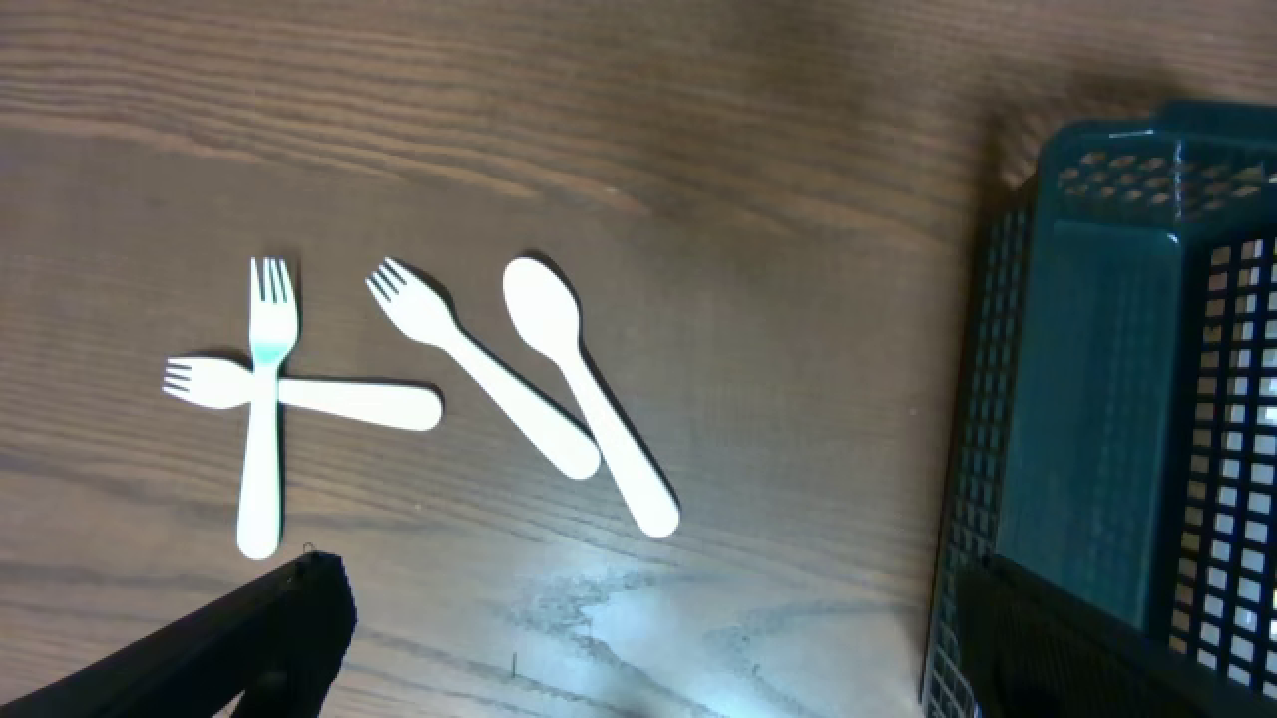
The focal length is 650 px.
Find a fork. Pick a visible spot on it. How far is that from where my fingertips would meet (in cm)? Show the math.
Where the fingertips would meet: pixel (636, 589), depth ≈ 9.5 cm
Fork: pixel (272, 320), depth ≈ 35.0 cm
Forward = object depth - fingertip depth = 35.0 - 9.5 = 25.5 cm
Right of the fingertips ≈ -20.1 cm
Down from the fingertips ≈ -5.6 cm
Distance = √(forward² + right² + down²) = √(25.5² + (-20.1)² + (-5.6)²) = 32.9 cm
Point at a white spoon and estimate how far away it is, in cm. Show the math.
Position in the image: (543, 308)
Opposite edges: (517, 259), (657, 537)
Size in pixels = √((657 - 517)² + (537 - 259)²) = 311 px
True size ≈ 16.3 cm
Distance = focal length · true size / size in pixels = 650 · 16.3 / 311 = 34.1 cm
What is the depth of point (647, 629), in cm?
33.8
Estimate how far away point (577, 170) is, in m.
0.349
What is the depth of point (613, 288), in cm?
34.5
